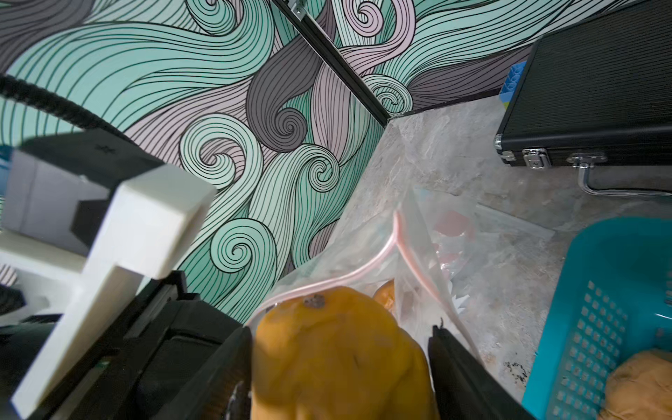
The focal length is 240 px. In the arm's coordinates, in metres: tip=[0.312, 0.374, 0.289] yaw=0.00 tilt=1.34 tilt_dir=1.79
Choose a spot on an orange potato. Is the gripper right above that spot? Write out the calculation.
Orange potato: at (337, 356)
Spot straight below the gripper: (343, 342)
Error right in the picture ≈ 0.013 m (measured parallel to the ground, though from here the point appears left of the landing spot)
Error up in the picture ≈ -0.010 m
Picture right, in the arm's axes = (cos(yaw), sin(yaw)) = (cos(0.00), sin(0.00)) = (1.000, 0.000)
Picture up, in the arm's axes = (-sin(yaw), cos(yaw)) = (0.000, 1.000)
Move = error right × picture right + error up × picture up = 0.013 × (1.000, 0.000) + (-0.010) × (0.000, 1.000) = (0.013, -0.010) m
Goal = tip + move = (0.312, 0.374) + (0.013, -0.010) = (0.325, 0.364) m
Distance to move = √(0.013² + (-0.010)²) = 0.016 m
Lined up (within 0.02 m)? 0.016 < 0.02, so yes
